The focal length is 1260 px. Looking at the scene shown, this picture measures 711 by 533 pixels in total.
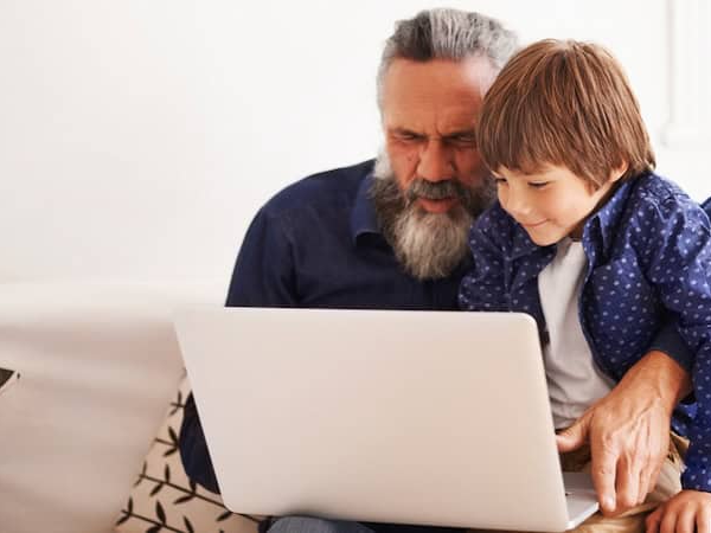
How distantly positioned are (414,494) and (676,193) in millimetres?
517

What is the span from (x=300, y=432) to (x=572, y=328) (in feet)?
1.44

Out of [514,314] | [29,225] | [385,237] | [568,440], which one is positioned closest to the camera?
[514,314]

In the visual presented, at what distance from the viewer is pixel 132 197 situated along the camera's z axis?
253 centimetres

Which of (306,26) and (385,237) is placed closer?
(385,237)

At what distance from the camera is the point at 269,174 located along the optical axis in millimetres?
2579

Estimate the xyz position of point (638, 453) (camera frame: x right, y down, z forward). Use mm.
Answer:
(333, 220, 1478)

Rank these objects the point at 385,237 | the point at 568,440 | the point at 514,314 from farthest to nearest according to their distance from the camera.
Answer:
the point at 385,237 > the point at 568,440 > the point at 514,314

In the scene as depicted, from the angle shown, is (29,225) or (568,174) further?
(29,225)

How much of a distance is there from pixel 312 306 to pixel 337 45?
0.76 metres

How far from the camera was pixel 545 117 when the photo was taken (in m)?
1.55

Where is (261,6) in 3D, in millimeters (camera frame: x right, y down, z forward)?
(-188, -520, 2534)

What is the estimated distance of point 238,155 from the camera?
2.56 m

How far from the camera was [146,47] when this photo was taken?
8.16 feet

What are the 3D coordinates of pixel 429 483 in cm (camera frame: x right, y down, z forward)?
(8, 24, 142)

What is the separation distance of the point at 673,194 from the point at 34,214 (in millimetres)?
1368

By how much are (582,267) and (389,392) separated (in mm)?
430

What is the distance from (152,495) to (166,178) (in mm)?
698

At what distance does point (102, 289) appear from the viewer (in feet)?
7.39

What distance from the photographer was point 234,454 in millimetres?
1502

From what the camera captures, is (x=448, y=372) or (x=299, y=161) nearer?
(x=448, y=372)

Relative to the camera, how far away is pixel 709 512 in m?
1.45

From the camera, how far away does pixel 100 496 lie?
2.17m
